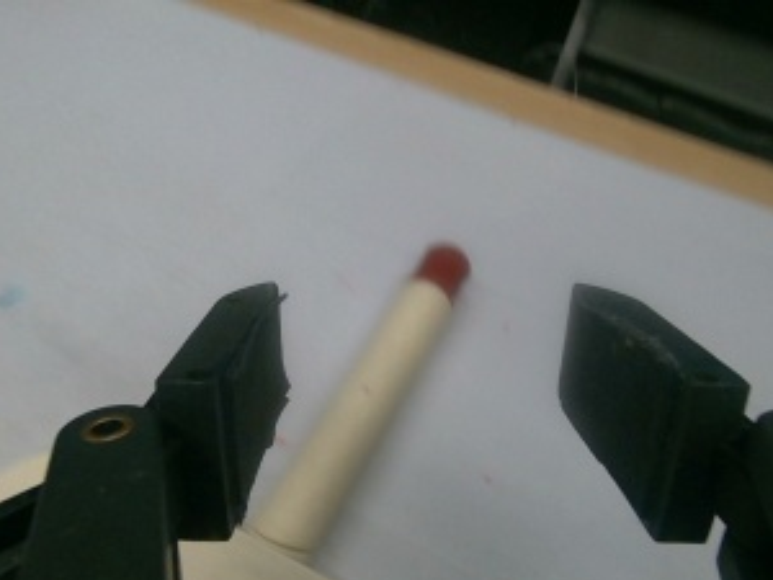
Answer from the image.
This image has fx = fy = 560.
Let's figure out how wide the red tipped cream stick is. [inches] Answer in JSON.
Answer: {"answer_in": 0.9}
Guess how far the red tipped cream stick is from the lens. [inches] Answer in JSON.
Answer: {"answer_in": 7.2}
